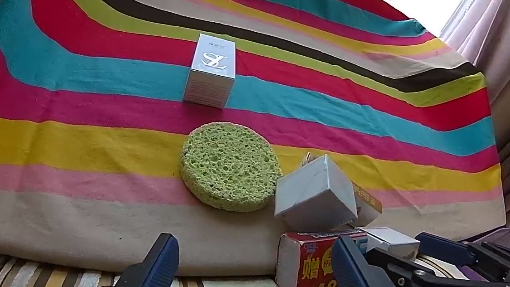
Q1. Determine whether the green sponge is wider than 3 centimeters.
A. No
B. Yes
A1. B

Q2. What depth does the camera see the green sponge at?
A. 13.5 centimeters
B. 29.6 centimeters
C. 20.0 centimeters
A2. C

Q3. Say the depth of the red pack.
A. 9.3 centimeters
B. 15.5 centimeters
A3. B

